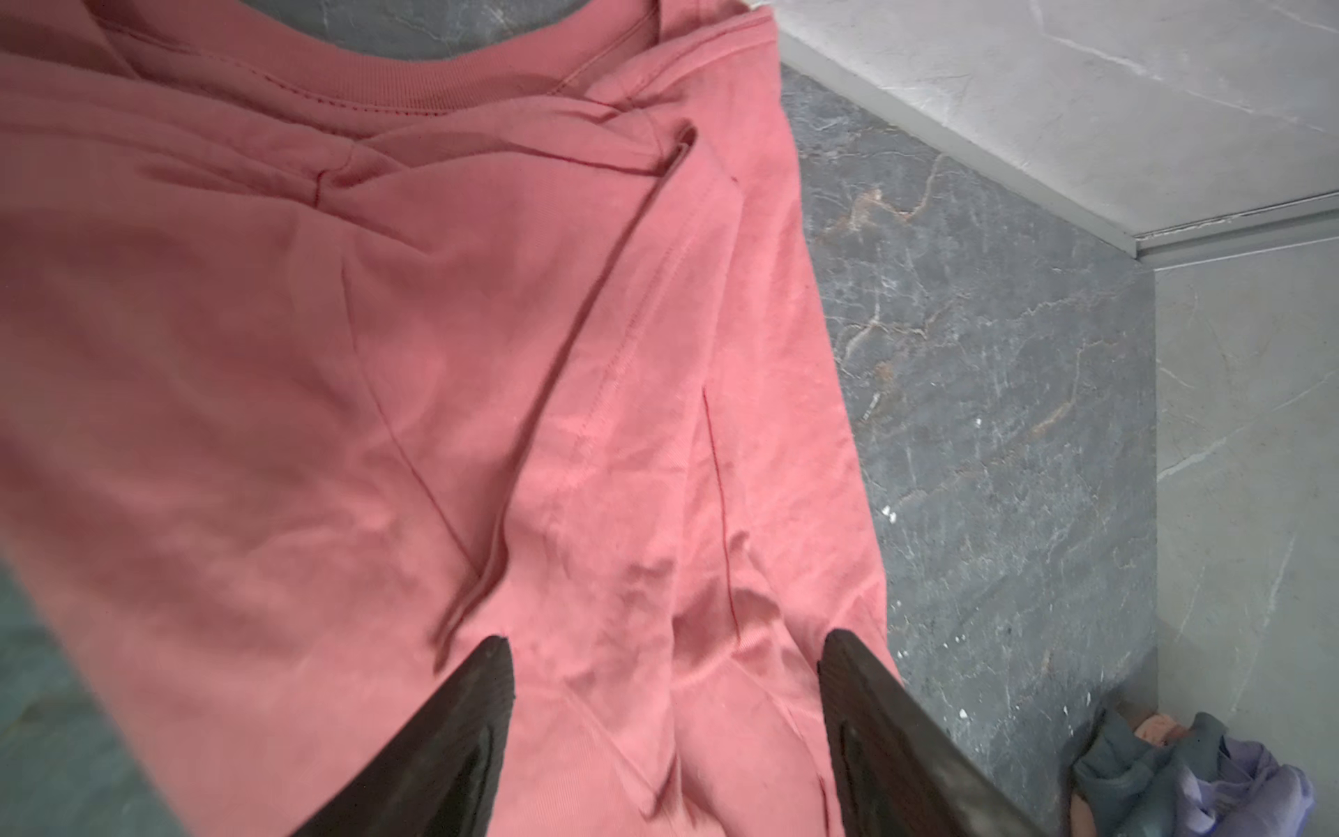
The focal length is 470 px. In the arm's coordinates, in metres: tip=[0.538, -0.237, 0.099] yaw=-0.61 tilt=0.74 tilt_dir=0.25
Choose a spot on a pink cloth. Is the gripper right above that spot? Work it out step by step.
Pink cloth: at (420, 376)
Where the gripper would land: (549, 577)
Offset right in the image ≈ -0.041 m
Offset up in the image ≈ 0.062 m
Image right, in the arm's axes = (cos(yaw), sin(yaw)) = (cos(-0.61), sin(-0.61)) = (0.820, -0.573)
Image up, in the arm's axes = (-sin(yaw), cos(yaw)) = (0.573, 0.820)
Move = offset right * image right + offset up * image up = -0.041 * (0.820, -0.573) + 0.062 * (0.573, 0.820) = (0.002, 0.074) m
Goal = tip + move = (0.538, -0.237) + (0.002, 0.074) = (0.540, -0.163) m
Distance to move = sqrt(0.002^2 + 0.074^2) = 0.074 m
Lined up (within 0.02 m)? 0.074 >= 0.02, so no
